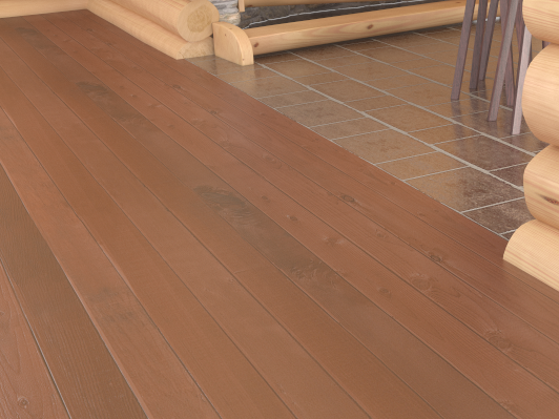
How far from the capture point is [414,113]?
581 cm

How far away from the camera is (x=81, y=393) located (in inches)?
120

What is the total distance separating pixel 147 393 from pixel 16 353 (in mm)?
581

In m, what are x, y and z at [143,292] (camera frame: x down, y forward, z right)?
(0.32, 3.69, -0.53)

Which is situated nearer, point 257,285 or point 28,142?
point 257,285

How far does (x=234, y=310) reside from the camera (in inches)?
138

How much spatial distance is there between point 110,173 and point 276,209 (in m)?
1.10

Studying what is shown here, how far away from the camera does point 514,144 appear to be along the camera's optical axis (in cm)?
514

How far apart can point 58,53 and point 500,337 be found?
19.3 feet

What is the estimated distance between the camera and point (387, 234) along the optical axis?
13.3ft

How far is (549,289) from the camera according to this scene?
11.4 ft

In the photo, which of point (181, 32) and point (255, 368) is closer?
point (255, 368)

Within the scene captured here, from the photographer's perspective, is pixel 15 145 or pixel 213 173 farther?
pixel 15 145

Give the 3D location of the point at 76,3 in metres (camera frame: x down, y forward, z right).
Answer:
(-2.21, 10.21, -2.17)

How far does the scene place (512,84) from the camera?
582cm

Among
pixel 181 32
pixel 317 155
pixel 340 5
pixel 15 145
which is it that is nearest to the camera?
pixel 317 155

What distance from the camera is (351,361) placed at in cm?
310

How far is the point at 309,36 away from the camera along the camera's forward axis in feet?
25.0

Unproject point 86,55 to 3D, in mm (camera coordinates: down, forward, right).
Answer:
(-1295, 7980, -1606)

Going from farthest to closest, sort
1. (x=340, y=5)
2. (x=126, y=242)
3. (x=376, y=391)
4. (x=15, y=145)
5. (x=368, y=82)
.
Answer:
(x=340, y=5) > (x=368, y=82) > (x=15, y=145) > (x=126, y=242) > (x=376, y=391)

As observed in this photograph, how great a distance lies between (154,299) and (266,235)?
0.70 m

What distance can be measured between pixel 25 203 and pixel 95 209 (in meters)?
0.39

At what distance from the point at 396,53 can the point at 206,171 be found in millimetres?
3018
